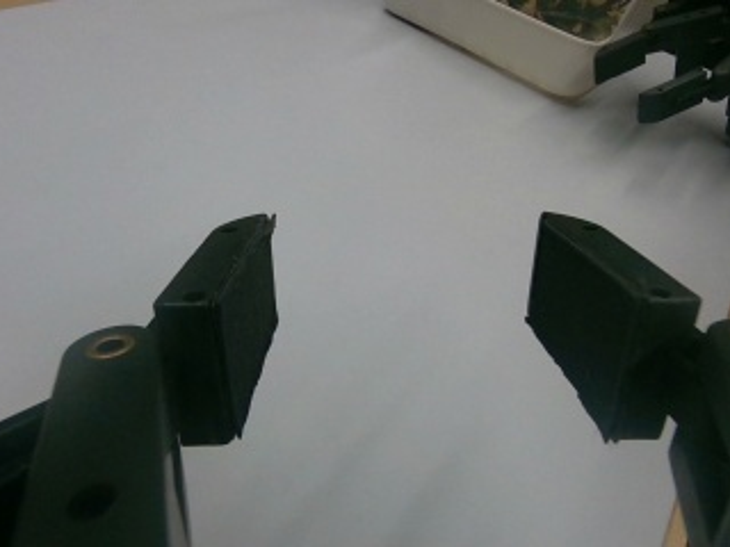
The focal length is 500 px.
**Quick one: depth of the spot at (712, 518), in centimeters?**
Approximately 6.3 centimeters.

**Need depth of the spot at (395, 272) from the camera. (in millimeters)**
It's 247 millimeters away.

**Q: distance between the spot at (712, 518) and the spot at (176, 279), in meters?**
0.086 meters or so.

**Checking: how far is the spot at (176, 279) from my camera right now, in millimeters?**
I'd estimate 85 millimeters.

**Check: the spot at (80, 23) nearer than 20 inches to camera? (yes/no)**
yes

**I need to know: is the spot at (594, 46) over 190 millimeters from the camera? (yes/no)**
yes

